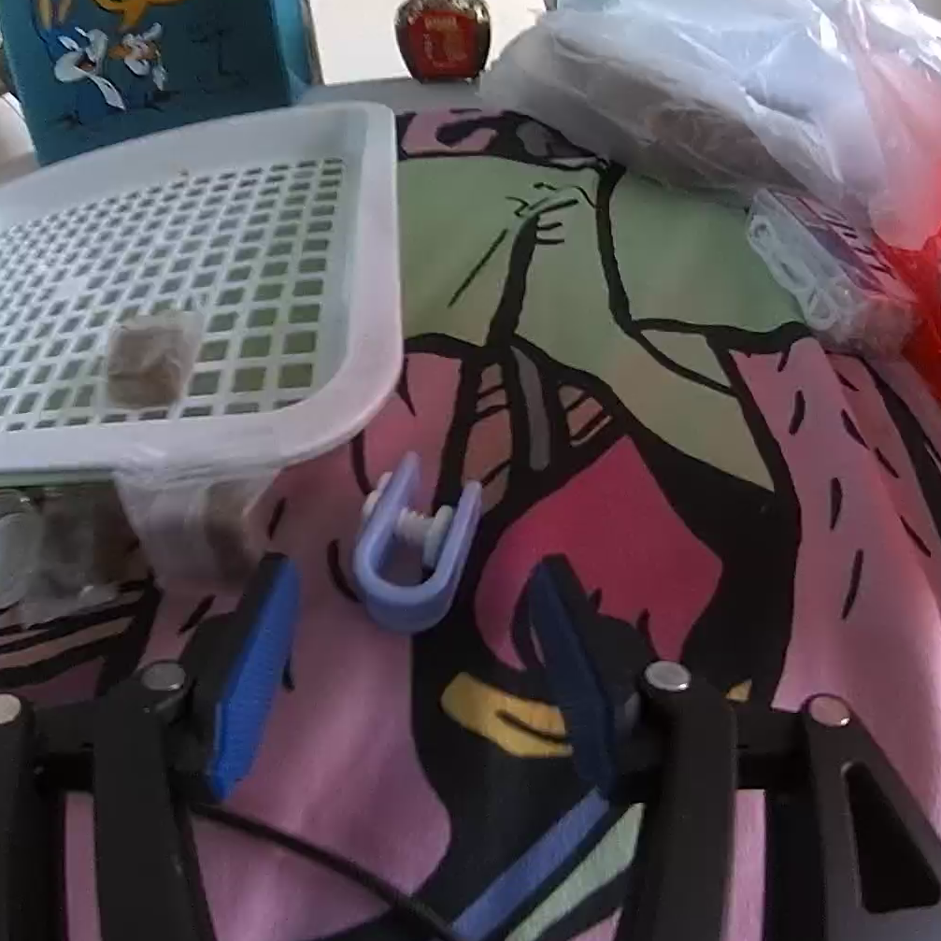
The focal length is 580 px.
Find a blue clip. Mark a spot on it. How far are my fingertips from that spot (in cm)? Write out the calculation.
Where the fingertips would meet: pixel (420, 574), depth: about 12.9 cm
Blue clip: pixel (446, 534), depth: about 13.2 cm
Forward = object depth - fingertip depth = 13.2 - 12.9 = 0.3 cm
Right of the fingertips: about 0.6 cm
Down from the fingertips: about -0.9 cm
Straight-line distance = sqrt(forward^2 + right^2 + down^2) = sqrt(0.3^2 + 0.6^2 + (-0.9)^2) = 1.1 cm
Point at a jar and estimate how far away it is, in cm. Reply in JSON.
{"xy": [440, 20], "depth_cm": 38.8}
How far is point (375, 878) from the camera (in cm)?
9.1
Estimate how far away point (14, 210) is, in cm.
30.6
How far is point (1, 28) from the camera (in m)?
0.31
